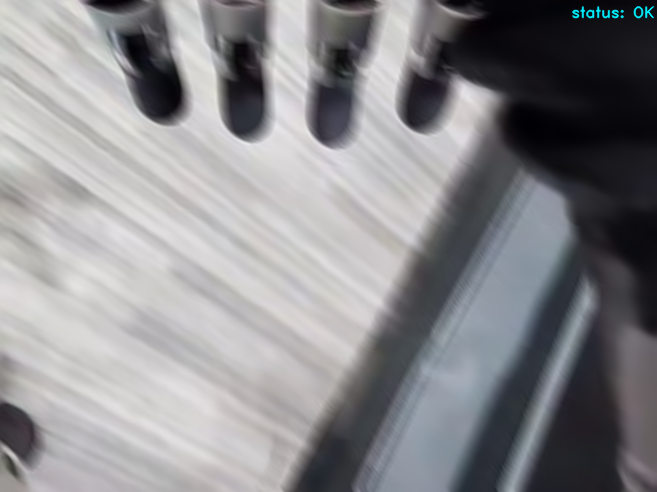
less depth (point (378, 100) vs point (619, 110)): point (619, 110)
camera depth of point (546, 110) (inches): 2.8
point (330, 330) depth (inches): 28.0
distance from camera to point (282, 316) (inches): 26.8
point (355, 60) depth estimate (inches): 6.0
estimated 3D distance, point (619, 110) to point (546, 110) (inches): 0.4
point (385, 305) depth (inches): 29.7
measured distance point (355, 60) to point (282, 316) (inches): 21.5
